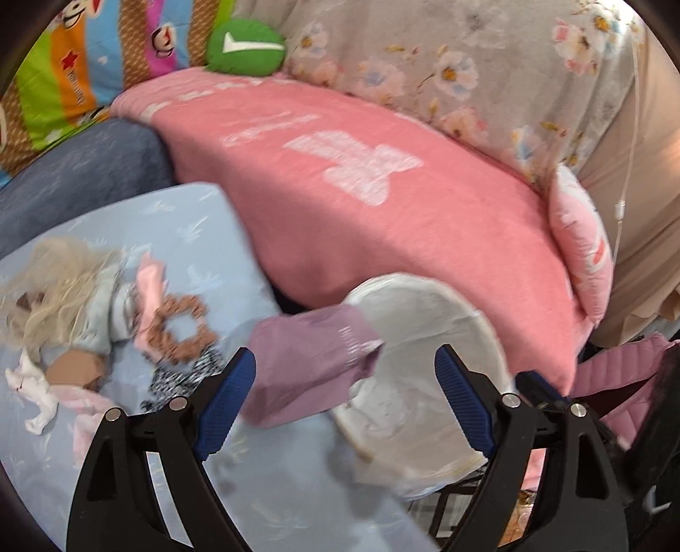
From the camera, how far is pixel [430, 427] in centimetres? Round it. 36
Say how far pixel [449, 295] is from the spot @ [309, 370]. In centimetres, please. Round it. 23
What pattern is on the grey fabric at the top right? Flowers
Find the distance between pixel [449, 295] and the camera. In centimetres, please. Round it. 34
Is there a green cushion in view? Yes, at the top
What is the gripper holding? It doesn't seem to be gripping anything, as its jaws are open with a mauve cloth item between them.
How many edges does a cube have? Twelve
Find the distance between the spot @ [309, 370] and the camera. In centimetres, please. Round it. 19
